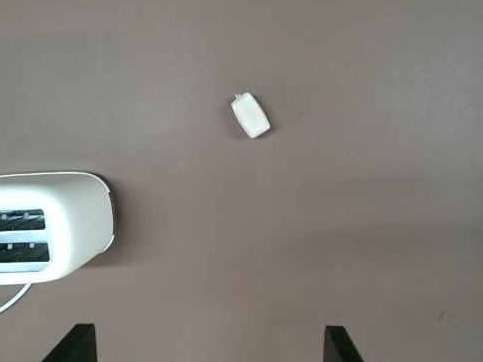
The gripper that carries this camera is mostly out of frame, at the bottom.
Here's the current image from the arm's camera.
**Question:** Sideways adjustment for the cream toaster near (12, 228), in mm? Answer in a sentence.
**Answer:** For the fingers to line up with the cream toaster near (12, 228), the hand should shift 274 mm left.

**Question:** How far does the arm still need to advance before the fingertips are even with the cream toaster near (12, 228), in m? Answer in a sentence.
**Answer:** The fingertips would draw level with the cream toaster near (12, 228) after a forward move of 0.330 m.

